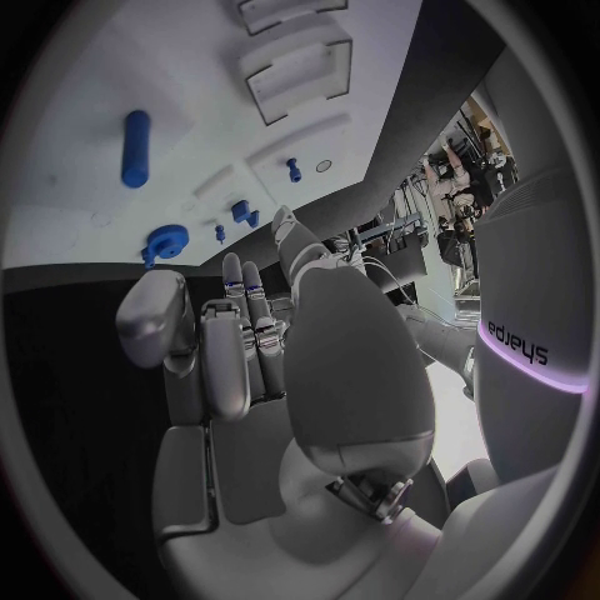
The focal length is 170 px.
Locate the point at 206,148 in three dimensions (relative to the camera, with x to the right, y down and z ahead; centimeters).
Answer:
(-7.4, -10.1, 10.7)

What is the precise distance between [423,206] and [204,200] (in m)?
2.942

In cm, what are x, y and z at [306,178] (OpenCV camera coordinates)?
(1.6, -13.1, 20.4)

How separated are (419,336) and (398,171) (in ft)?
1.227

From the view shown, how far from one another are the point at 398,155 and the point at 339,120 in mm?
169

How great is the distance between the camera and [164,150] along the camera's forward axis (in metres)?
0.086

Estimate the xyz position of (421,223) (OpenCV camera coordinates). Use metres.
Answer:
(1.082, -0.518, 1.132)

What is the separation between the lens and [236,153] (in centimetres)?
12.8

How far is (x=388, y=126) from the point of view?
0.487ft

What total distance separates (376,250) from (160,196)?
158.0cm

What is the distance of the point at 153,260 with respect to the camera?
0.604 ft

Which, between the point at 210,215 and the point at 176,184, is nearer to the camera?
the point at 176,184

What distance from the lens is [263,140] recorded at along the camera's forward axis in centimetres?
12.7

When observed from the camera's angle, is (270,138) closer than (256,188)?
Yes

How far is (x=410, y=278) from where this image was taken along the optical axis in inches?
50.34

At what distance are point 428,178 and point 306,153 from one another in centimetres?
283.6

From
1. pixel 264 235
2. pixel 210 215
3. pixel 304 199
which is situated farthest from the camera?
pixel 264 235

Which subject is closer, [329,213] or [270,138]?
[270,138]

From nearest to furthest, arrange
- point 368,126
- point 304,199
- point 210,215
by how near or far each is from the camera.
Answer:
point 368,126, point 210,215, point 304,199

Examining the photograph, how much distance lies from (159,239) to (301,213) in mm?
268

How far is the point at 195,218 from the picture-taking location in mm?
186

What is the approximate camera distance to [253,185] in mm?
178

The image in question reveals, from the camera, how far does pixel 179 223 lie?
0.178m
